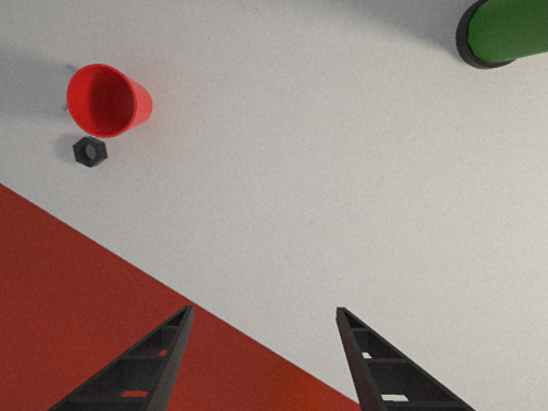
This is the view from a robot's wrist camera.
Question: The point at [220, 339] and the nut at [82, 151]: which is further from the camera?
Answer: the point at [220, 339]

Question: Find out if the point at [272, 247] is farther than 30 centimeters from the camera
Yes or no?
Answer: yes

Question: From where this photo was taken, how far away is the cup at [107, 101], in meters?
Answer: 0.476 meters

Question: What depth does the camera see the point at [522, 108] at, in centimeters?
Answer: 49.6 centimeters

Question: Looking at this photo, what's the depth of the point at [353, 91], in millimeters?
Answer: 490 millimeters

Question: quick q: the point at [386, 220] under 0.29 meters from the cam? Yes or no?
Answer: no

